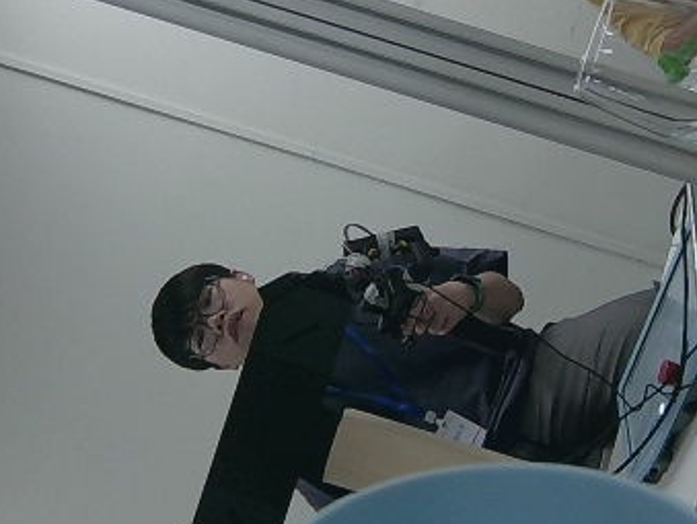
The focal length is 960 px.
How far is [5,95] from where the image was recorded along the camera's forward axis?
2.70m

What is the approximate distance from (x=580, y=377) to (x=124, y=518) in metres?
1.48

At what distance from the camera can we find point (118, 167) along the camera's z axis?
2668mm

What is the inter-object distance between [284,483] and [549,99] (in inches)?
31.15

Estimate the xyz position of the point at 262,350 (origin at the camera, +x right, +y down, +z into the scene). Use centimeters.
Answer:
(-11.7, 12.1, 133.0)

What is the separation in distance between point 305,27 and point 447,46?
107mm

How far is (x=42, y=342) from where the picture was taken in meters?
2.64

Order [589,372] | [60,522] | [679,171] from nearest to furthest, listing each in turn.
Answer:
[679,171], [589,372], [60,522]

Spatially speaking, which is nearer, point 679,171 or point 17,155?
point 679,171

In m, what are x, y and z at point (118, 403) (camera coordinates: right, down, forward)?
(-0.606, 0.375, 2.618)

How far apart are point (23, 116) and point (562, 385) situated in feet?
5.77

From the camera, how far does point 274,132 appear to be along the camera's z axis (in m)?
2.66

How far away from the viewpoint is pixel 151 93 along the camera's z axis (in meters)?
2.68

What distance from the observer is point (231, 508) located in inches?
52.22

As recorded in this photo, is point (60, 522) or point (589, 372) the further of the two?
point (60, 522)

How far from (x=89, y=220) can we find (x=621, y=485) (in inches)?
101.17

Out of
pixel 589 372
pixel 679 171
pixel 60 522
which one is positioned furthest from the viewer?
pixel 60 522

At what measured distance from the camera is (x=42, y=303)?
264.8cm

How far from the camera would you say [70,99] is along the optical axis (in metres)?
2.69

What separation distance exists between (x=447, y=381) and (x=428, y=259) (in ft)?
1.30

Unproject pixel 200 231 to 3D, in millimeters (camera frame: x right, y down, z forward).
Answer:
(-400, -85, 2646)

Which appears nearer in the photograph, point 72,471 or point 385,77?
point 385,77

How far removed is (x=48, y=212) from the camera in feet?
8.75
